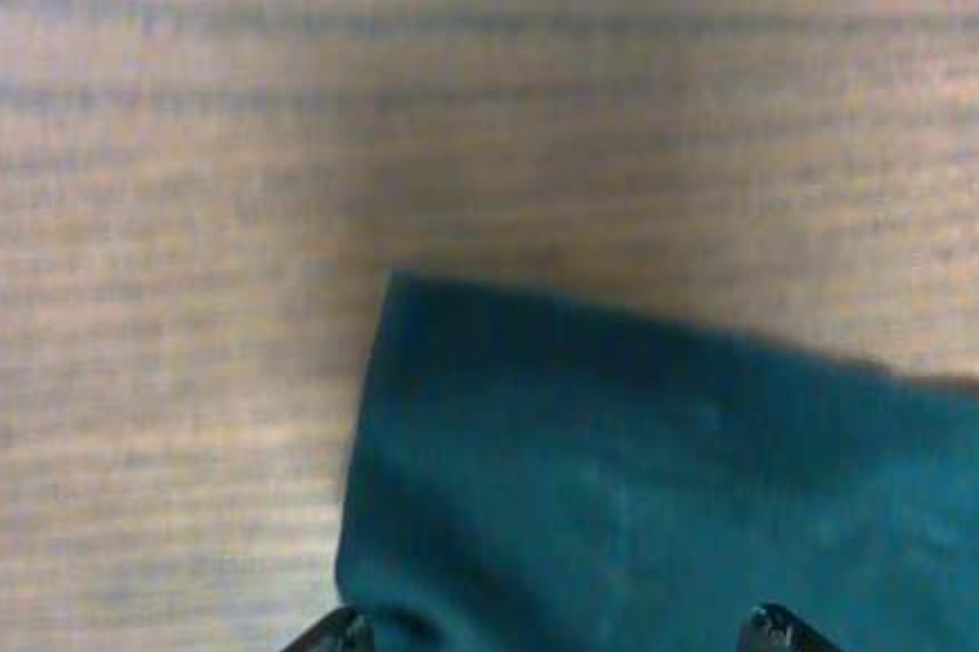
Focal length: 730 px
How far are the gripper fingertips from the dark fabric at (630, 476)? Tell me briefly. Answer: roughly 4.9 cm
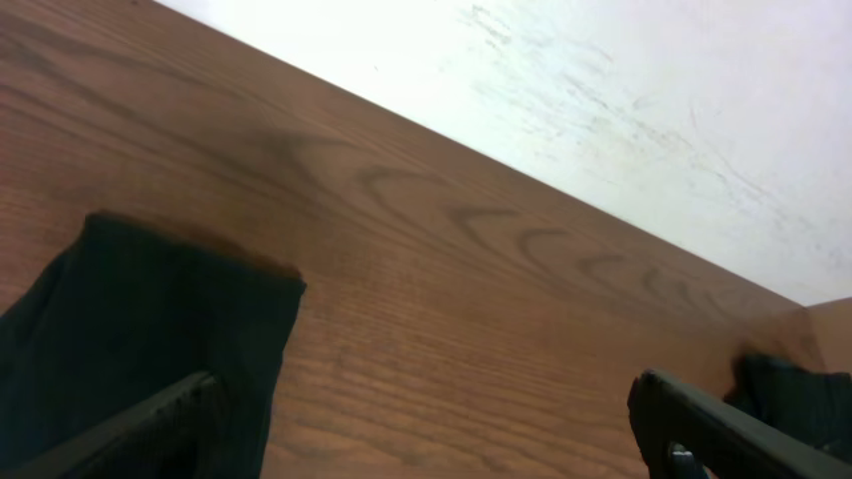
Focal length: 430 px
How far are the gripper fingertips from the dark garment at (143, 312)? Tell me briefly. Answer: roughly 25.2 cm
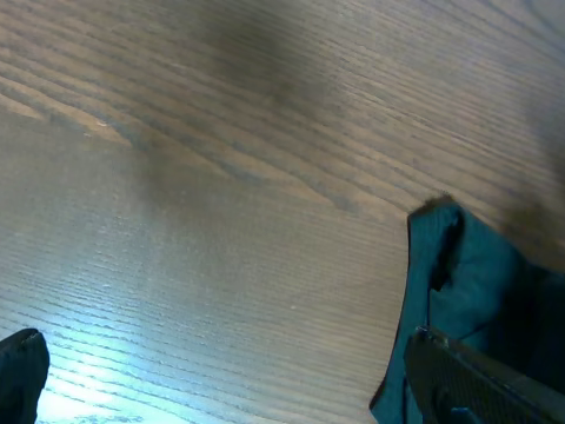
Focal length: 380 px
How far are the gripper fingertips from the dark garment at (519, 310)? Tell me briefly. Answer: roughly 34.5 cm
